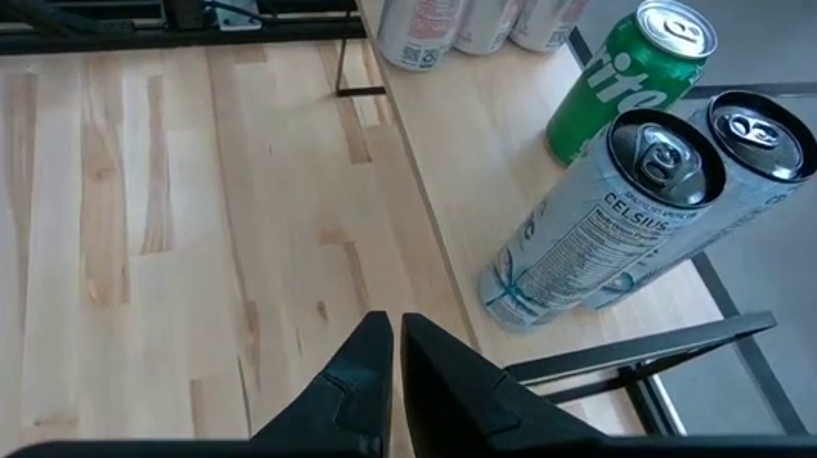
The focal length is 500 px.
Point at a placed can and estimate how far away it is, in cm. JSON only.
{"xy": [425, 5], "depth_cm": 38.5}
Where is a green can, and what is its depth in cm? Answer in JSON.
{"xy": [646, 66], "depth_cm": 31.4}
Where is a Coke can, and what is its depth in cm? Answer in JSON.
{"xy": [489, 17], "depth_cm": 41.7}
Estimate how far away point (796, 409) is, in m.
1.418
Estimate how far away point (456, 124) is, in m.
0.417
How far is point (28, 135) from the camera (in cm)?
52.1
